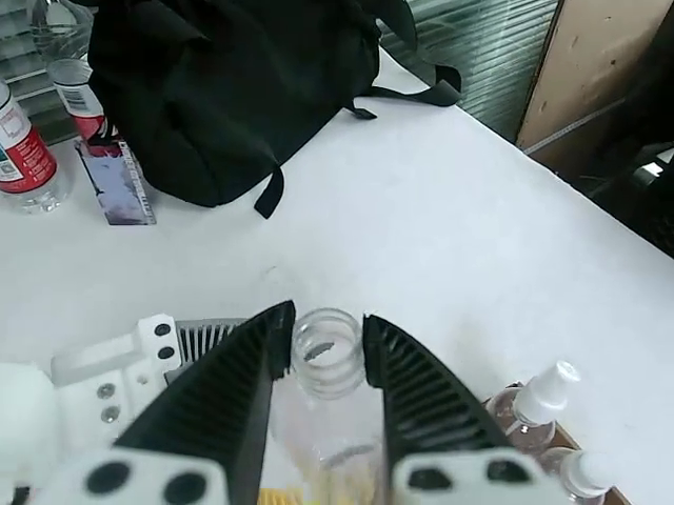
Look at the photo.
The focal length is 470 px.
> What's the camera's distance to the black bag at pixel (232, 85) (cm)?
about 49.4 cm
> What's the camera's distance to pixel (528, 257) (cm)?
about 48.2 cm
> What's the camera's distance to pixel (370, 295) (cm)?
about 45.6 cm
